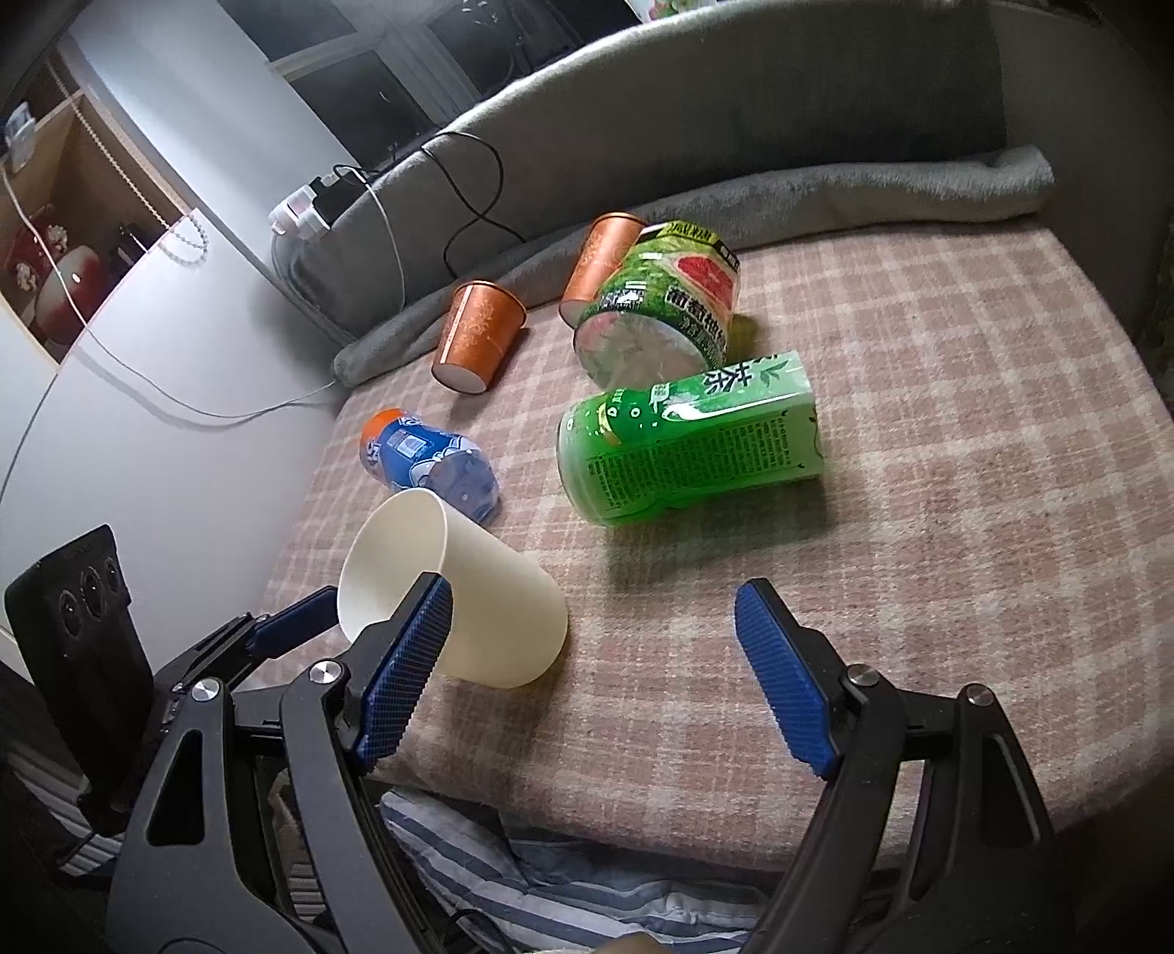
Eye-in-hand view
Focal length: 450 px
Estimate depth: the white paper cup. (in cm) Round it.
about 18 centimetres

Does the green bottle have a width larger than 10 centimetres?
no

What's the distance from my viewpoint to the green bottle (cm)? Round it.
about 19 centimetres

